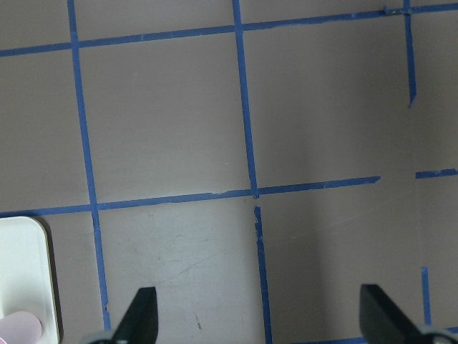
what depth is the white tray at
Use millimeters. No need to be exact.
492 mm
